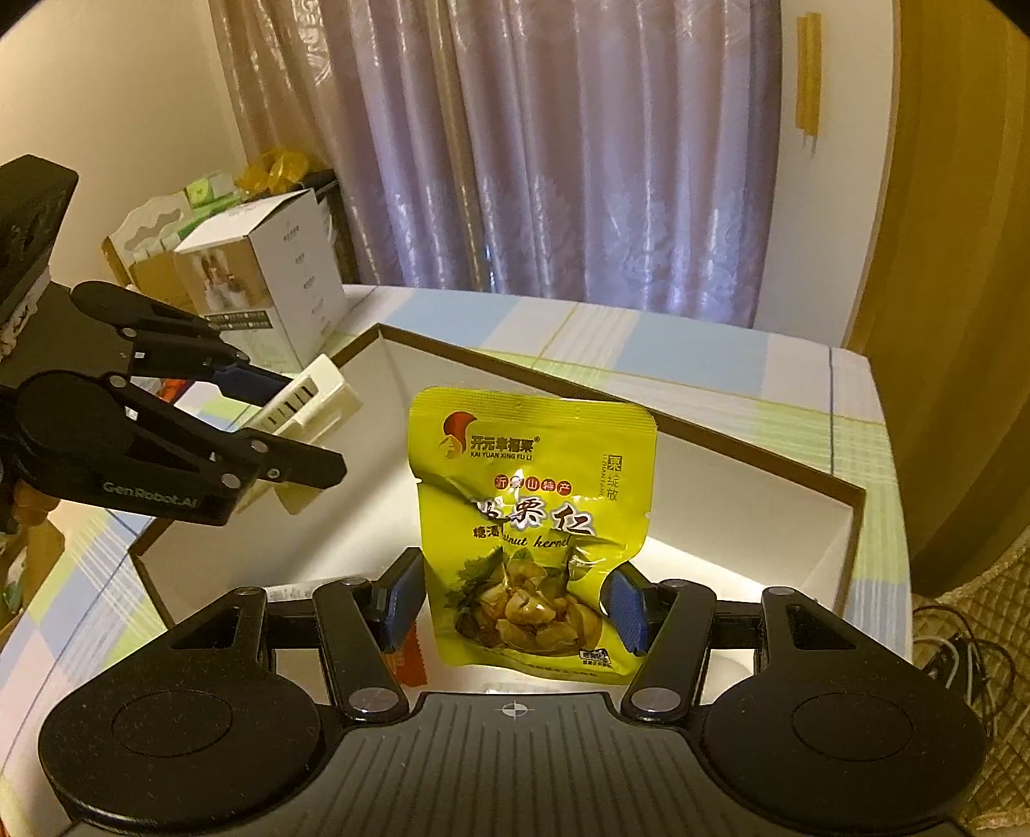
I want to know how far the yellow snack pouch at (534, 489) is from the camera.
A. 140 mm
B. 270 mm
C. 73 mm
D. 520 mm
A
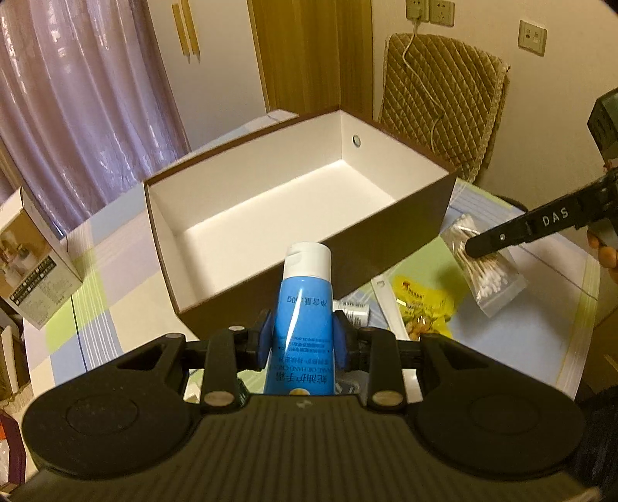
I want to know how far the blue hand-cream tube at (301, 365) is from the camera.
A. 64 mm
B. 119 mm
B
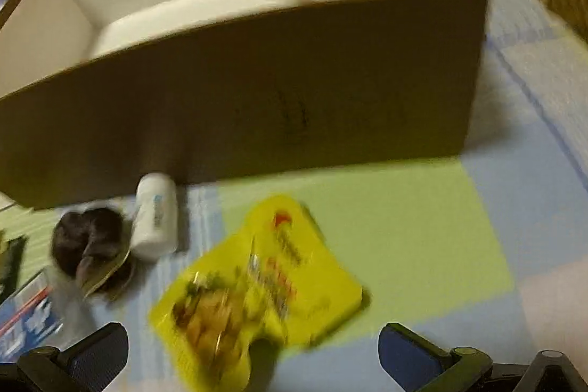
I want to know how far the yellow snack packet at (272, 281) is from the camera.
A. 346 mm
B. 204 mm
B
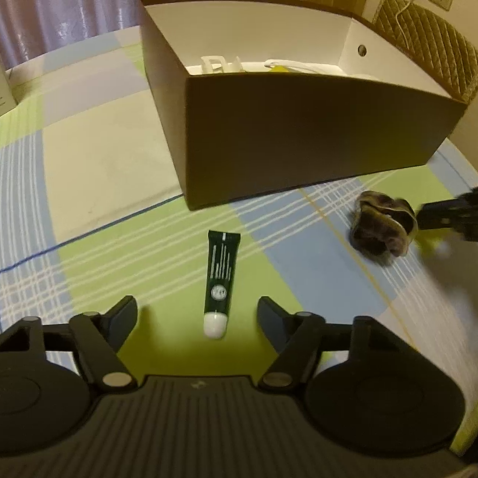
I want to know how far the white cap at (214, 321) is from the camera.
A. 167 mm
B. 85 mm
A
